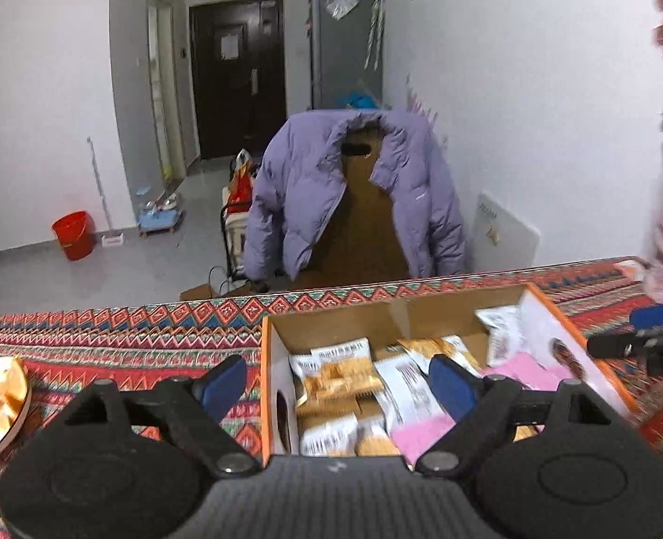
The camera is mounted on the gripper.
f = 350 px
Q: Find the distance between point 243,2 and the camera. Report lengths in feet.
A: 10.6 ft, roughly.
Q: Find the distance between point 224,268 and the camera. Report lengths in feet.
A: 6.6 ft, roughly.
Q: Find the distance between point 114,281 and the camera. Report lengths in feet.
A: 6.3 ft, roughly.
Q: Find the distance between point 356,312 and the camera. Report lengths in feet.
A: 1.2 ft, roughly.
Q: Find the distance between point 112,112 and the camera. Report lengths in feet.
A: 6.2 ft, roughly.
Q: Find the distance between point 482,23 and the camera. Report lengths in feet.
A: 3.5 ft, roughly.
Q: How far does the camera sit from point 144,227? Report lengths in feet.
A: 7.7 ft, roughly.
